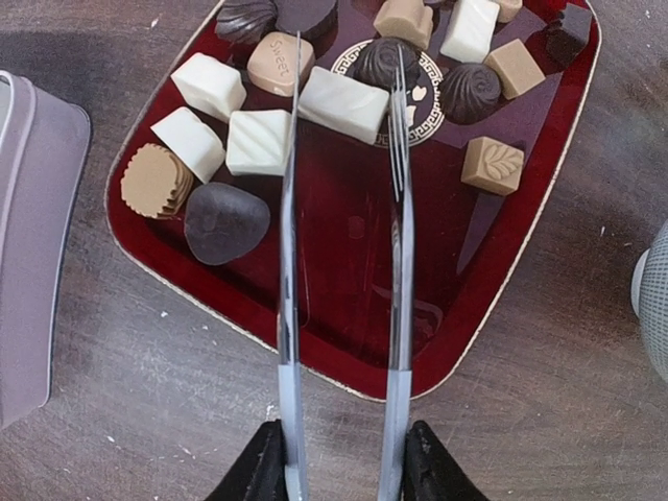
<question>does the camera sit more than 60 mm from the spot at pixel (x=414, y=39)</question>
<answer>Yes.</answer>
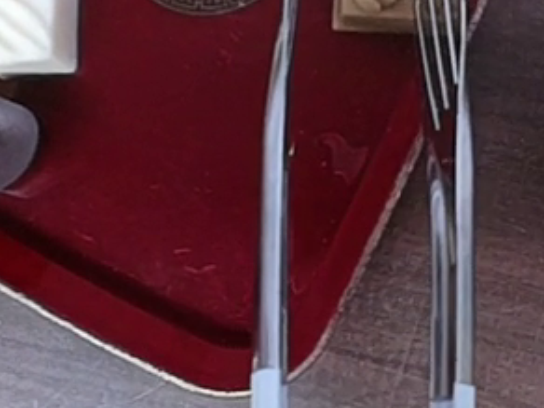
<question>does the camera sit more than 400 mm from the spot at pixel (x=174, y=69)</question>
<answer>No.</answer>
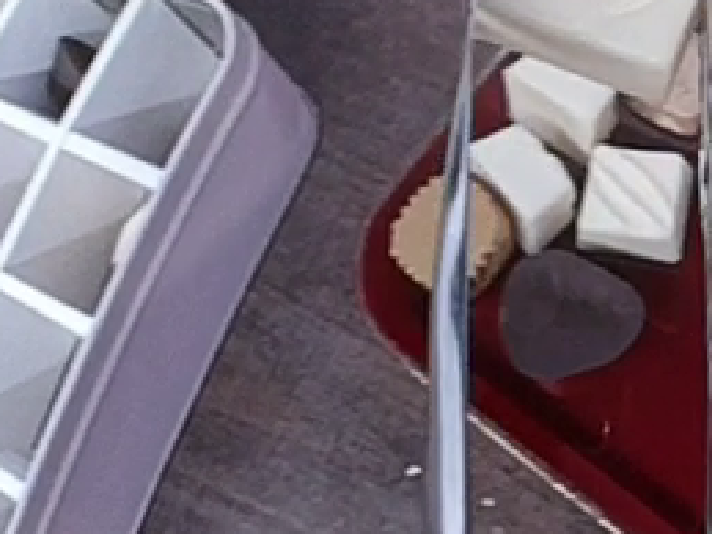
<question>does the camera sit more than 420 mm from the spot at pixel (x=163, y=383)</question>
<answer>No.</answer>
